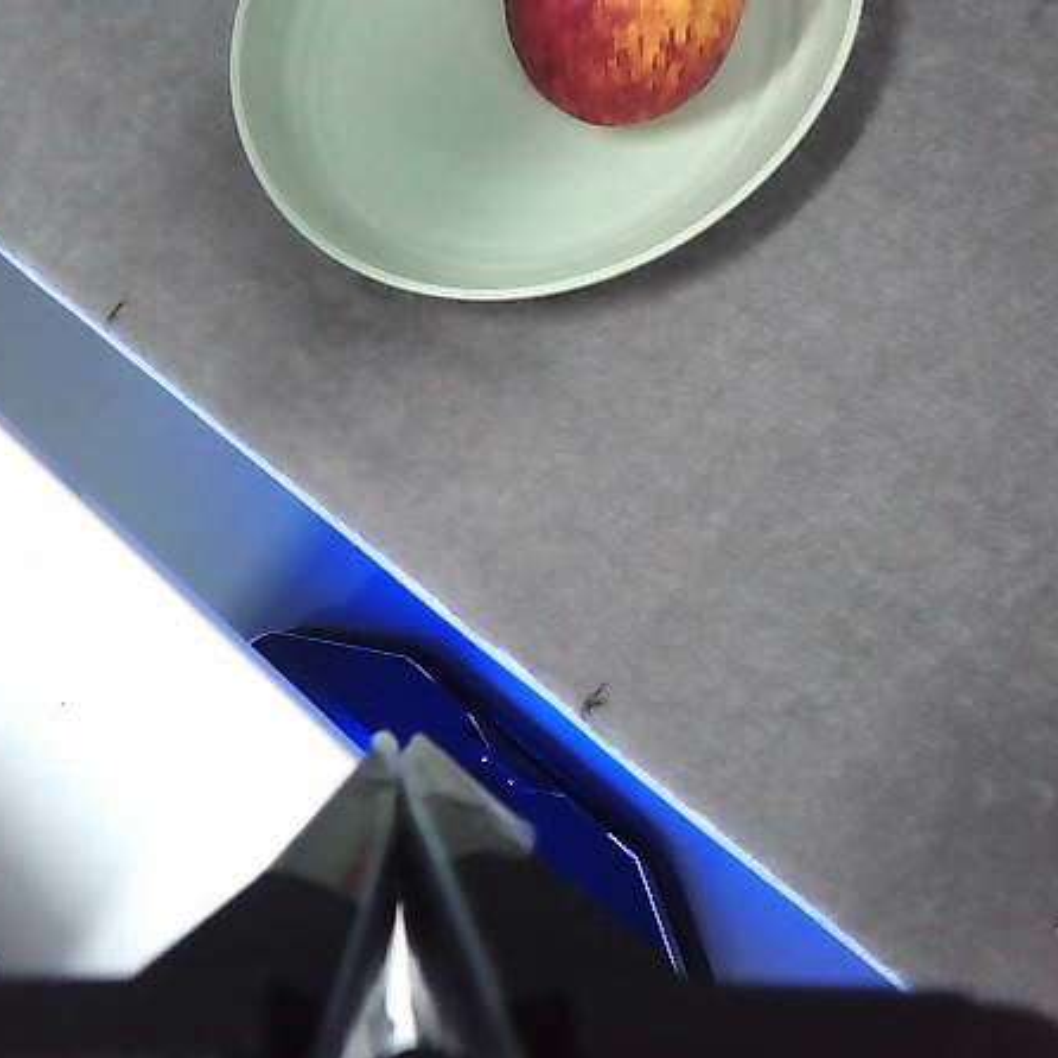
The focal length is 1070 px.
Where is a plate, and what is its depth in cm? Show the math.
Pixel: (456, 167)
Edge pixels: (245, 150), (793, 150)
Apparent size = 793 - 245 = 548 px
True size ~ 17.3 cm
Depth = focal length * true size / apparent size = 1070 * 17.3 / 548 = 33.8 cm
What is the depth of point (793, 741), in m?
0.294
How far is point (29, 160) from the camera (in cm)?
41.3
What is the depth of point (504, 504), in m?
0.332
